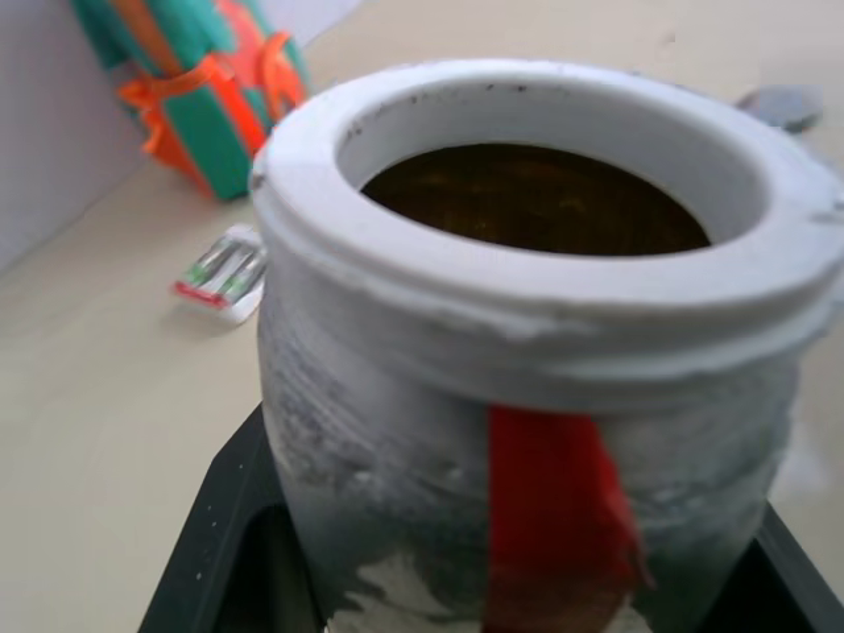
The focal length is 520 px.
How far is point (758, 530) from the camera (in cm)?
6.4
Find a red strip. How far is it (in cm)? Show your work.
Location: (562, 529)
Edges: (490, 520), (633, 525)
Size in the image = sqrt((633 - 490)**2 + (525 - 520)**2) = 143 px
Actual size ~ 1.6 cm
Distance from the camera = focal length * actual size / size in the image = 520 * 1.6 / 143 = 5.8 cm
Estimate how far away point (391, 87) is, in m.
0.062
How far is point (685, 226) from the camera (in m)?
0.064
